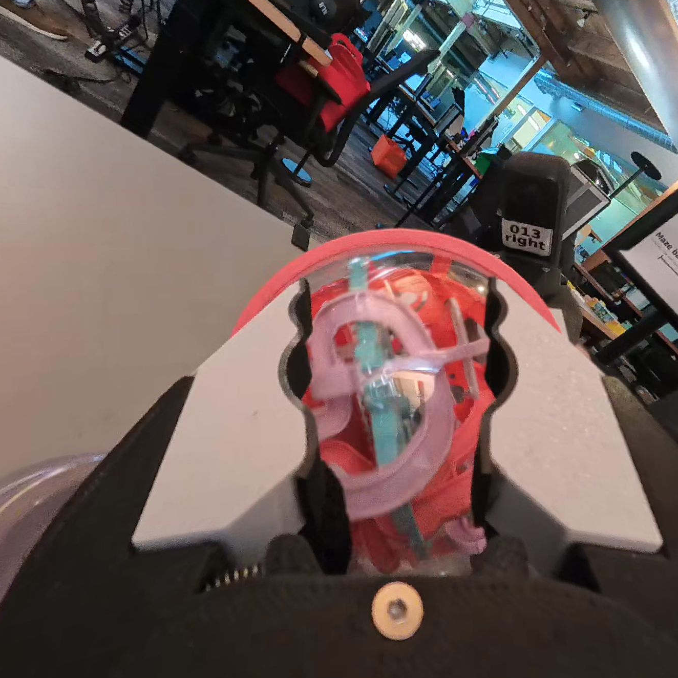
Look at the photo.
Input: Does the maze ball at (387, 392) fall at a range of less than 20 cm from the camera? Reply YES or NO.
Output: YES
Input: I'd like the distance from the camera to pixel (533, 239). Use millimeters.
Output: 293
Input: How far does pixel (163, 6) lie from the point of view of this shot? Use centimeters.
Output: 282.9
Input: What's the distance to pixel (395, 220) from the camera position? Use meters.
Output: 3.607
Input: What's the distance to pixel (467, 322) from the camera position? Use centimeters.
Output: 16.2
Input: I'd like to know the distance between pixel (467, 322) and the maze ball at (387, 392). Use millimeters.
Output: 44
